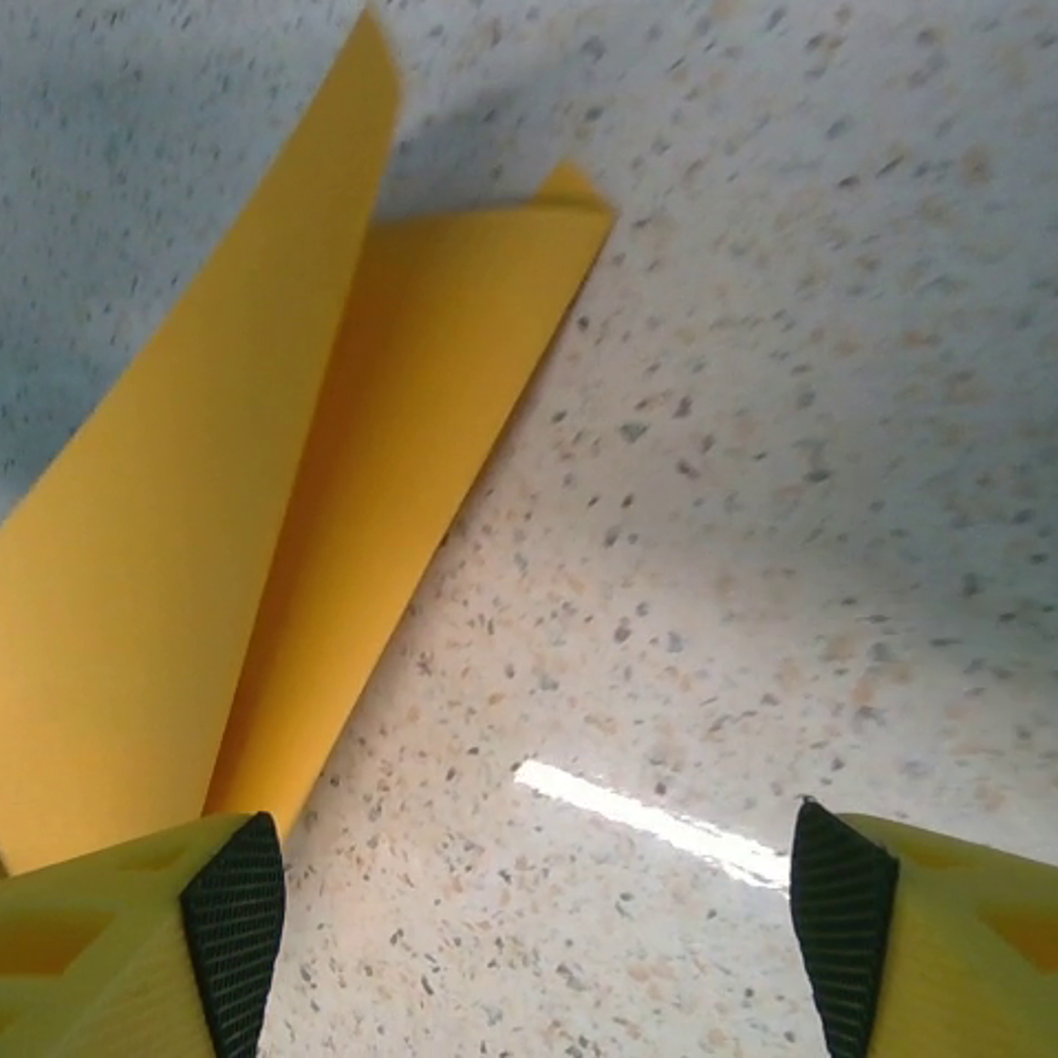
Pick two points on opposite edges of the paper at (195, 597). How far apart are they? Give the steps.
True size ≈ 13.5 cm
Opposite edges: (5, 856), (480, 212)
Size in pixels = √((480 − 5)² + (856 − 212)²) = 800 px
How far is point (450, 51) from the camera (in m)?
0.162
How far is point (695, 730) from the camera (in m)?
0.144
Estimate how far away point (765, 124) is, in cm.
13.1
